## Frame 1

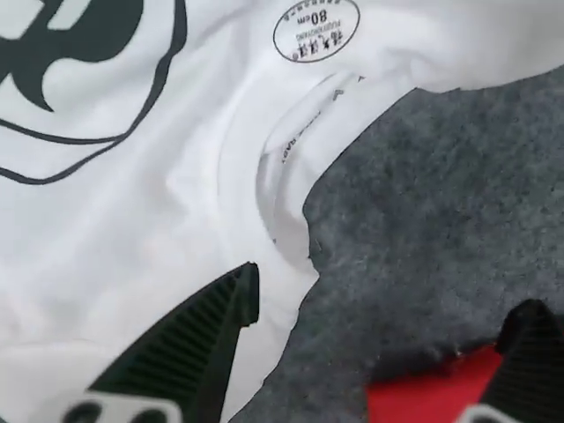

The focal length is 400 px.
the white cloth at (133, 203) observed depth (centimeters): 17.3
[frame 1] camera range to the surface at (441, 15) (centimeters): 16.6
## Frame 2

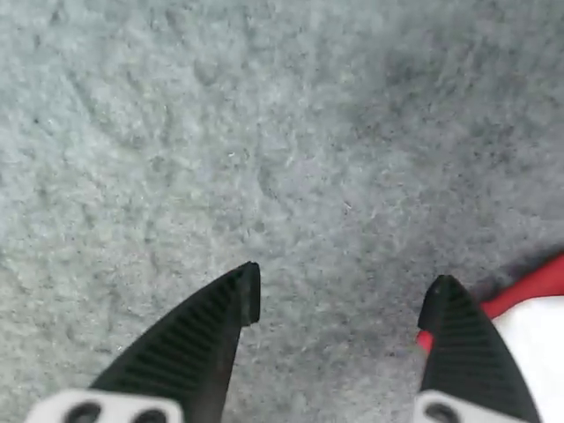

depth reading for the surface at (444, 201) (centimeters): 17.4
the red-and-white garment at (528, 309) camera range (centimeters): 16.4
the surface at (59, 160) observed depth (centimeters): 17.5
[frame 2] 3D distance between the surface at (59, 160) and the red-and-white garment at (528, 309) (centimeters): 20.7
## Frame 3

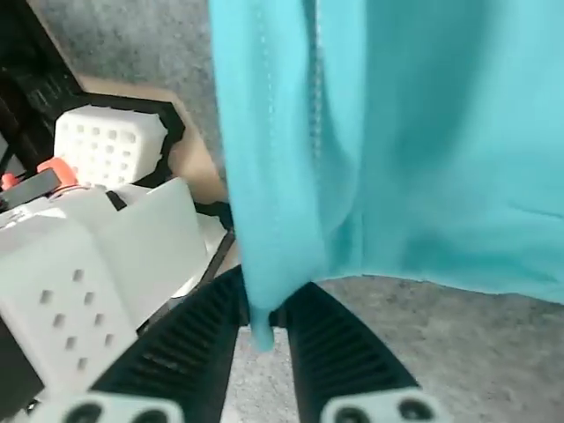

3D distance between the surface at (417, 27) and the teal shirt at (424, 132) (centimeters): 3.5
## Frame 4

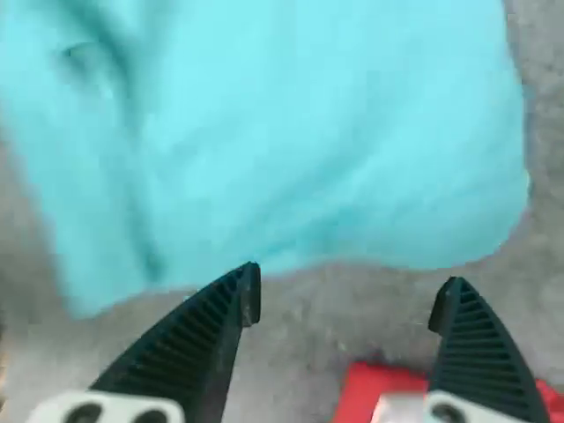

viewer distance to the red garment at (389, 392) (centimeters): 20.2
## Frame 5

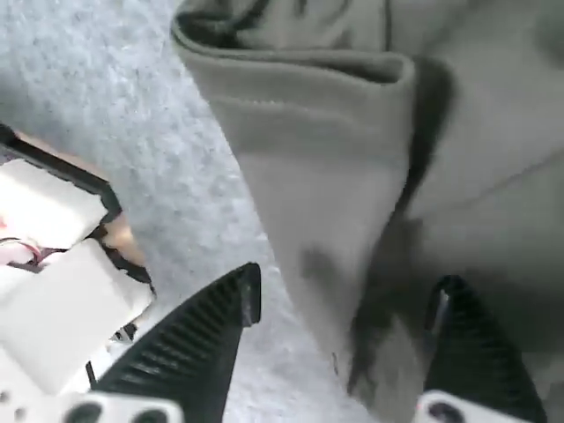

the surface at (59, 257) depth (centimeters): 19.6
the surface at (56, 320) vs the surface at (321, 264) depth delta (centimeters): 3.0
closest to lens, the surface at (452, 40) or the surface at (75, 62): surface at (452, 40)
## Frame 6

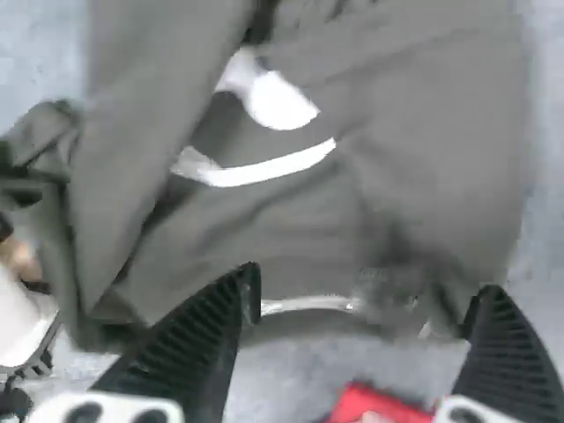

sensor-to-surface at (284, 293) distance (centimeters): 22.1
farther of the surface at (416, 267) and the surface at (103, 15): surface at (416, 267)
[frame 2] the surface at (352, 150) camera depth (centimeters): 16.6
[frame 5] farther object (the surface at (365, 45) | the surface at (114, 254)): surface at (114, 254)
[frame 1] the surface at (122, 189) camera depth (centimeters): 17.1
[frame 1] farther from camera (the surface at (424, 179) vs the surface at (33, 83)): surface at (424, 179)
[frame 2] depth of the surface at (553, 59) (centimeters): 14.8
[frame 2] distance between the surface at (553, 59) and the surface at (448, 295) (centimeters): 10.2
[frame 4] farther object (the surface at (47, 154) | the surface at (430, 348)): surface at (430, 348)
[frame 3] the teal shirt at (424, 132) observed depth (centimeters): 14.1
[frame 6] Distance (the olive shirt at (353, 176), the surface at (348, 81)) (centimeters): 4.3
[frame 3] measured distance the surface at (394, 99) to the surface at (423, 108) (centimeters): 1.0
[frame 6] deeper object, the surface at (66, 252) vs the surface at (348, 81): surface at (66, 252)
